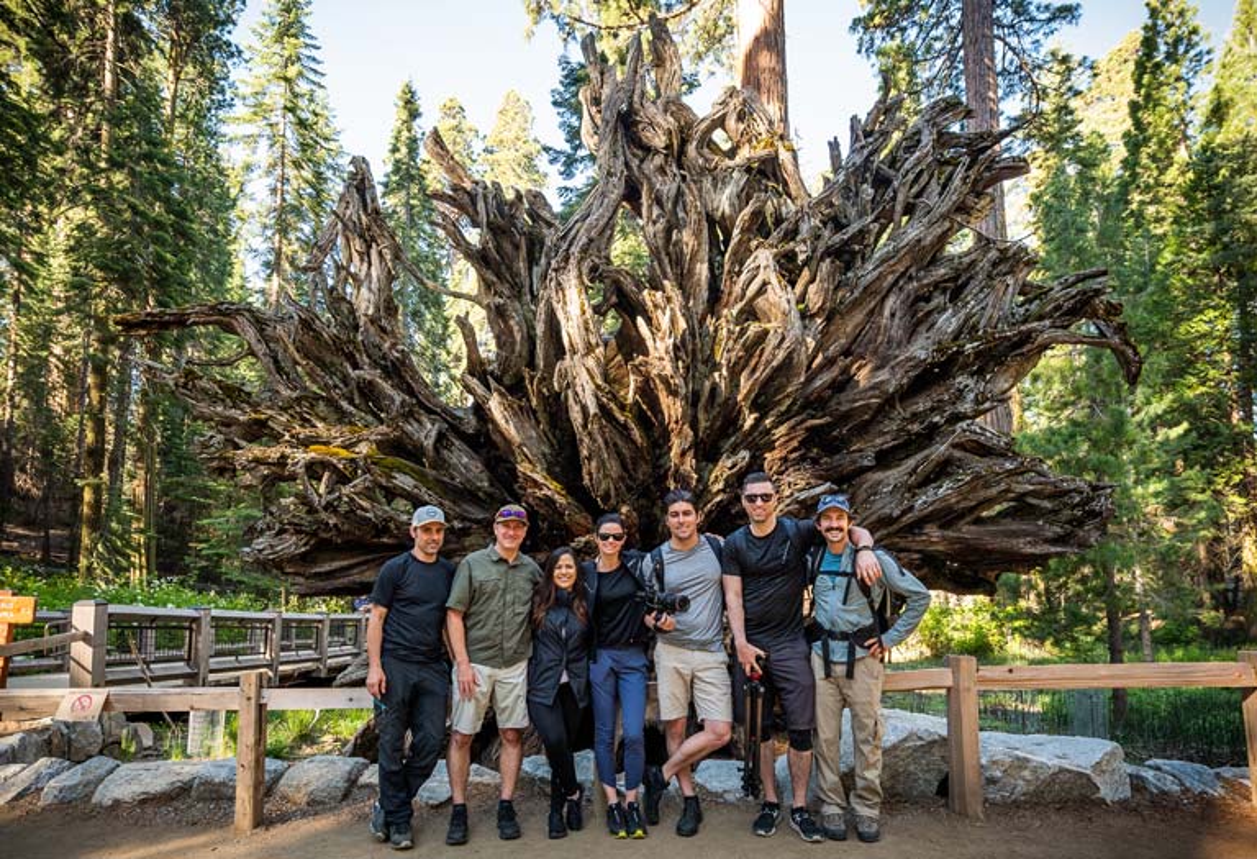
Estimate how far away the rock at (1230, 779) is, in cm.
569.5
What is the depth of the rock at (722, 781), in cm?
544.9
